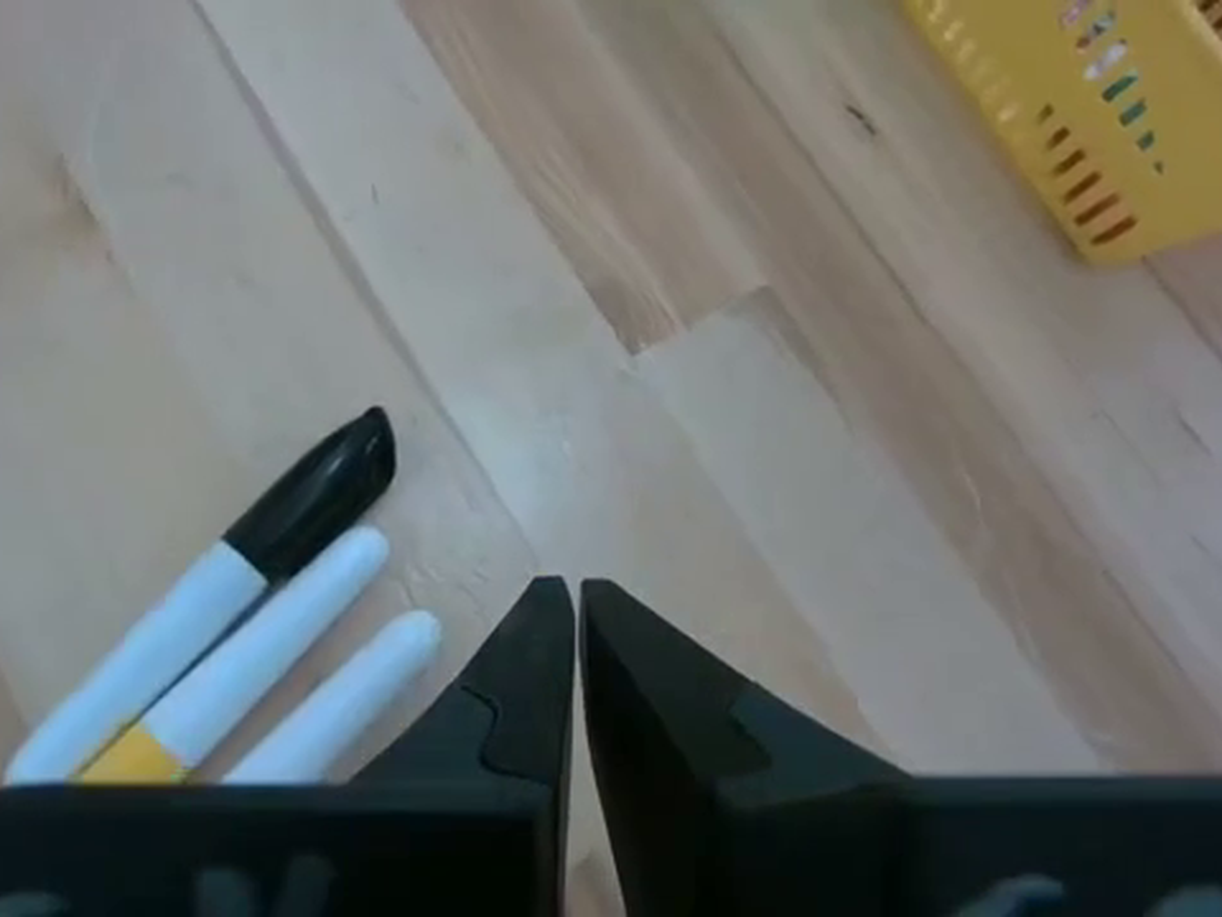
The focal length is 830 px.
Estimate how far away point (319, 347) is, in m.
0.171
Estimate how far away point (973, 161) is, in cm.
22.9
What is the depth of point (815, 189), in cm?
21.3
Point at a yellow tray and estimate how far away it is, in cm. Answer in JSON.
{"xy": [1139, 92], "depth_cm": 19.1}
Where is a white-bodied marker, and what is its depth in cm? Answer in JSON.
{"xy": [194, 717], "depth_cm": 13.6}
